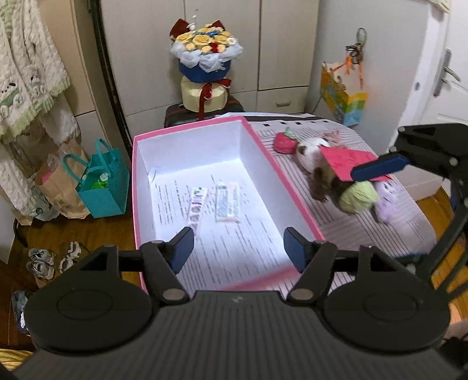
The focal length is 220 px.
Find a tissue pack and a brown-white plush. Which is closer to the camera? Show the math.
Tissue pack: pixel (227, 202), depth ≈ 36.2 cm
Brown-white plush: pixel (314, 155), depth ≈ 40.7 cm
Compare the depths: 36.2 < 40.7
Closer to the camera: tissue pack
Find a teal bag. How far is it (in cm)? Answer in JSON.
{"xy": [102, 181], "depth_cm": 89.3}
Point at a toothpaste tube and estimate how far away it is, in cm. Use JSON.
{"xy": [196, 205], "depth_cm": 37.7}
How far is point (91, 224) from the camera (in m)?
1.058
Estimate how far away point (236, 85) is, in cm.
104.0
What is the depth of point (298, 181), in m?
0.437
